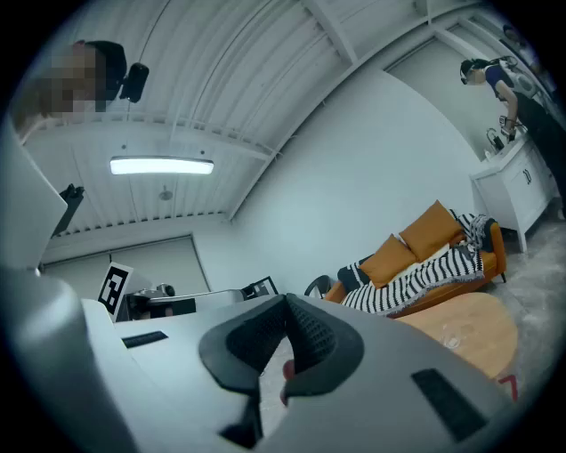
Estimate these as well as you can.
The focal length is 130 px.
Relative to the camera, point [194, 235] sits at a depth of 2.6 m.
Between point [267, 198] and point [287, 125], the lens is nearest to point [287, 125].
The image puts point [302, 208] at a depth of 2.1 m.
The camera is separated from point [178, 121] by 1.2 m.
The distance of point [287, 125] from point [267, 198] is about 1.4 m.
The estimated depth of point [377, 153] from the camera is 1.3 m.
